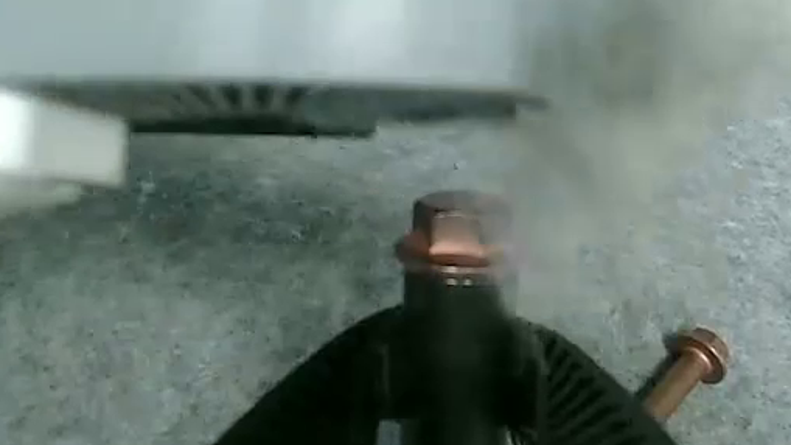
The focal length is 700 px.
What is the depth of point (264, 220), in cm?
26.2
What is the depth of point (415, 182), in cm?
28.7
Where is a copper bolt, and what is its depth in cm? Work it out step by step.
Position in the image: (701, 350)
Edges: (673, 411), (711, 331)
Apparent span = √((711 − 673)² + (411 − 331)²) = 89 px
Physical span ≈ 2.9 cm
Distance = focal length × physical span ÷ apparent span = 700 × 2.9 ÷ 89 = 22.8 cm
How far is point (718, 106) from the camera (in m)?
0.361
